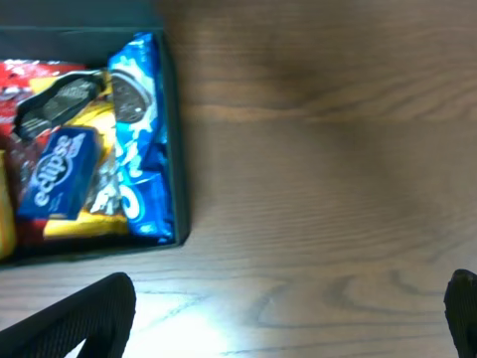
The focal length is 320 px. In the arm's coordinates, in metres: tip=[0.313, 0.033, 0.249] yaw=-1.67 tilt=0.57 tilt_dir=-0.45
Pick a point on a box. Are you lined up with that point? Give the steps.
Box: at (73, 31)
Going straight down, the gripper lands at: (236, 233)
Gap right in the picture ~ -0.136 m
Gap up in the picture ~ 0.162 m
Picture right, in the arm's axes = (cos(yaw), sin(yaw)) = (cos(-1.67), sin(-1.67)) = (-0.099, -0.995)
Picture up, in the arm's axes = (-sin(yaw), cos(yaw)) = (0.995, -0.099)
Move = gap right * picture right + gap up * picture up = -0.136 * (-0.099, -0.995) + 0.162 * (0.995, -0.099) = (0.175, 0.119) m
Goal = tip + move = (0.313, 0.033) + (0.175, 0.119) = (0.488, 0.152) m
Distance to move = sqrt(0.175**2 + 0.119**2) = 0.212 m
Lined up (within 0.02 m)? 0.212 >= 0.02, so no
